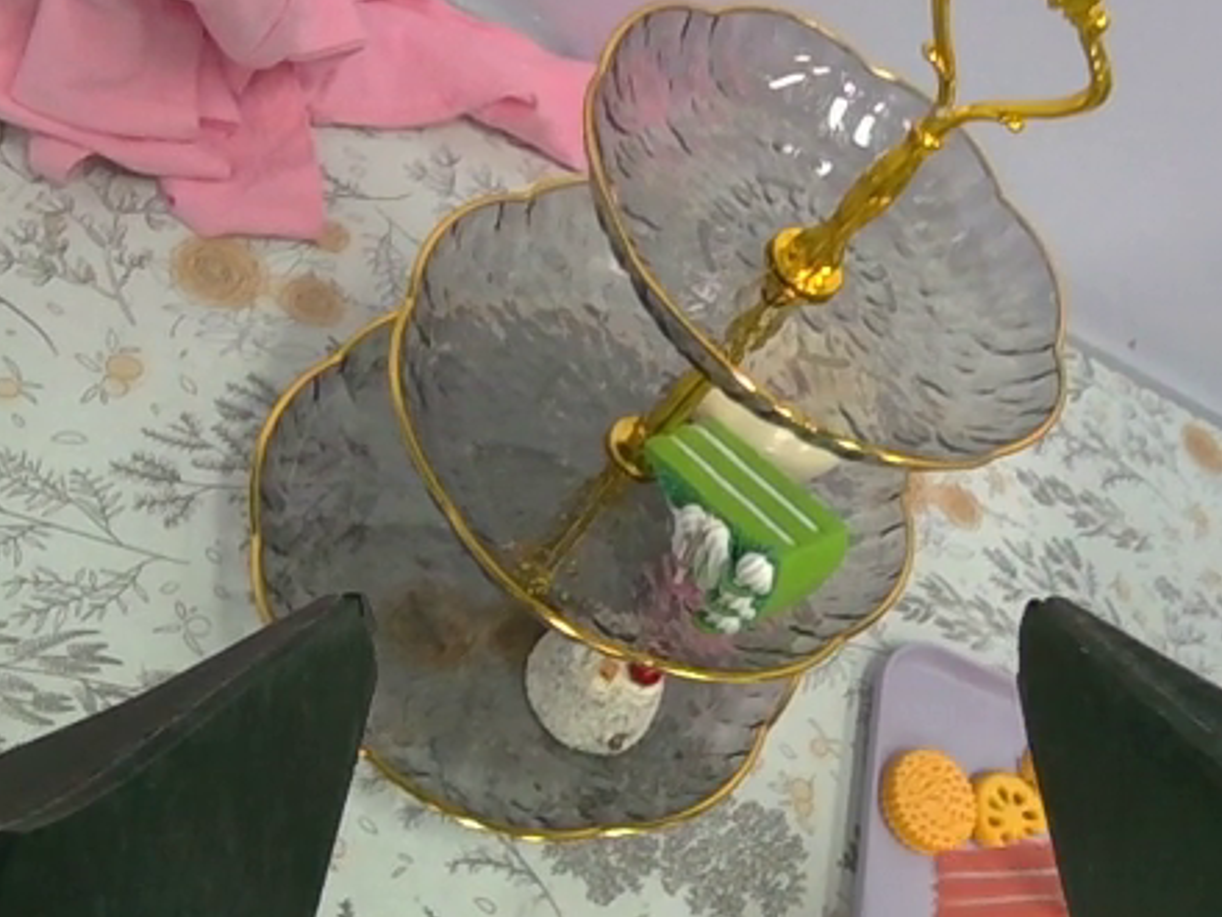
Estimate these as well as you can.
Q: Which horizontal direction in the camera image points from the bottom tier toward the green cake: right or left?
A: right
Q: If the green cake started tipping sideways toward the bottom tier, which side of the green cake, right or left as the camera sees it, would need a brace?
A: left
